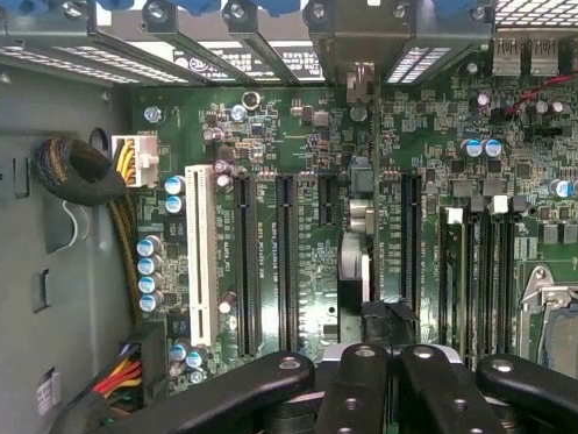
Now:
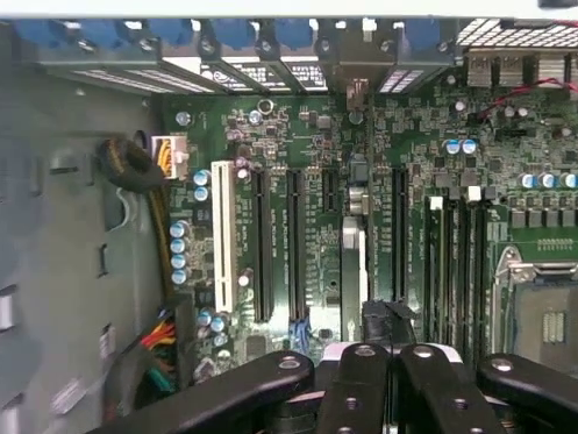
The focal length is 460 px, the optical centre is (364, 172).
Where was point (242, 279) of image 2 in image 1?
[223, 306]
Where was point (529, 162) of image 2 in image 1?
[563, 166]
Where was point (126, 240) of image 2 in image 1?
[77, 262]
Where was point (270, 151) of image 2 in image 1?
[256, 154]
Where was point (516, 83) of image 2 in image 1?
[551, 72]
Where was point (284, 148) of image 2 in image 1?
[273, 150]
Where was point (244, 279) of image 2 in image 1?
[226, 306]
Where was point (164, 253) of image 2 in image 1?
[131, 274]
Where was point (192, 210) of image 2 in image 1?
[163, 223]
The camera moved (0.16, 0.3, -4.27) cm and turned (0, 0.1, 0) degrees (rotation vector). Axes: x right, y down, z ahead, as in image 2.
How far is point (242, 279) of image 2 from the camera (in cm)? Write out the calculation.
In image 1: (223, 306)
Lens distortion: small
Corrected for the turn = (223, 306) rotated by (0, -0.1, 0) degrees = (222, 306)
Disparity in y = 306 - 279 = 27 px
Pixels from centre = 306 - 172 = 134 px
Depth = (focal length * move down - pixels from centre * move ahead) / disparity = (460 * 0.3 - 134 * (-4.27)) / 27 = (138 - (-572.18)) / 27 = 710.18 / 27 = 26.3 cm
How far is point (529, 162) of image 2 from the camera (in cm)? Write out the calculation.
In image 1: (563, 166)
Lens distortion: small
Corrected for the turn = (563, 166) rotated by (0, -0.1, 0) degrees = (562, 166)
Disparity in x = 562 - 529 = 33 px
Pixels from centre = 562 - 364 = 198 px
Depth = (focal length * move right - pixels from centre * move ahead) / disparity = (460 * 0.16 - 198 * (-4.27)) / 33 = (73.6 - (-845.46)) / 33 = 919.06 / 33 = 27.9 cm
